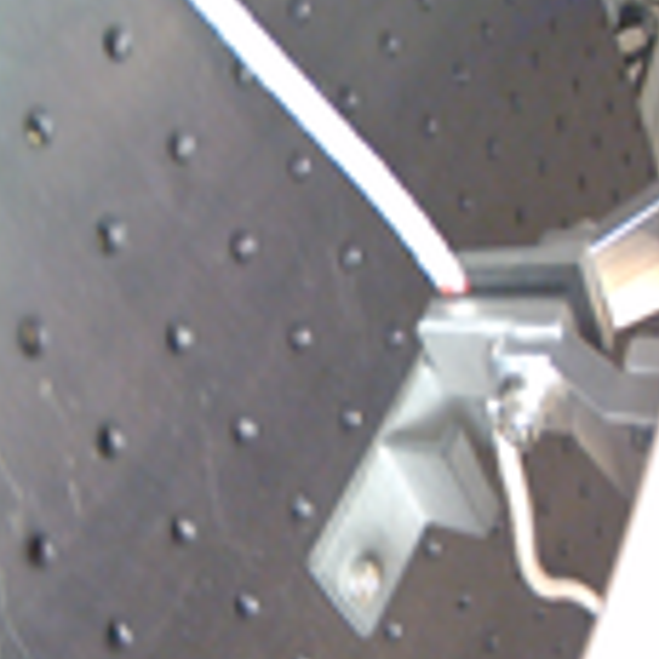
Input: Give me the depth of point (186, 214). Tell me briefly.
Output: Point (186, 214) sits about 13.6 cm away.
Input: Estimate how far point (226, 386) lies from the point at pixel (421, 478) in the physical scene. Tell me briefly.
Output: About 5.9 cm, straight-line.
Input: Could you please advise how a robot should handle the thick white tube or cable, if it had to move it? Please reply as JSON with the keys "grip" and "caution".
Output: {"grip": "hold it gently around its middle", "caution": "avoid sharp bends or pulling on the end near the fixture"}
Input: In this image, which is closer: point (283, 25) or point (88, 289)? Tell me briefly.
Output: Closer: point (88, 289)
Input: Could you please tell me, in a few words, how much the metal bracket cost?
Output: Can't tell from the photo.
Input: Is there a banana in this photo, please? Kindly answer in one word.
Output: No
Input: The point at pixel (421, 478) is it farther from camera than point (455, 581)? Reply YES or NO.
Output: NO
